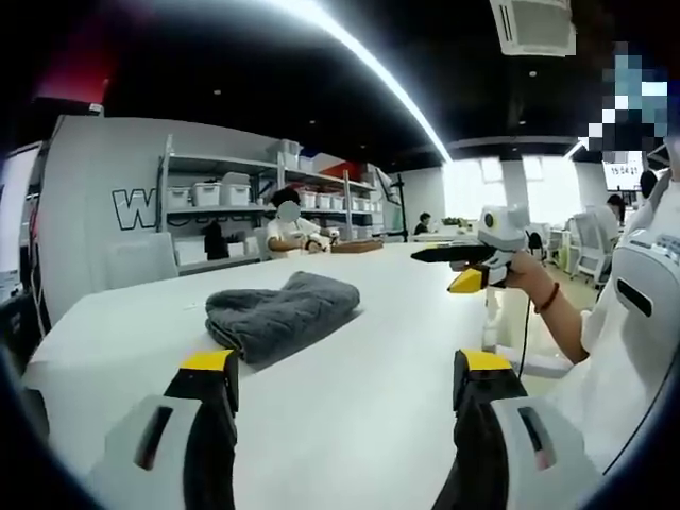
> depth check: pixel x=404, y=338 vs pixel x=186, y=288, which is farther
Pixel x=186, y=288 is the farther one.
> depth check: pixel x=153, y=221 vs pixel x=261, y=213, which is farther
Pixel x=261, y=213 is the farther one.
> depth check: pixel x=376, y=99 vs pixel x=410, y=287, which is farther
Pixel x=376, y=99 is the farther one.
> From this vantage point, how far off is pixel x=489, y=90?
That's 2.02 m.
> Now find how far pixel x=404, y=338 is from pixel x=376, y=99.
That's roughly 3.25 m.
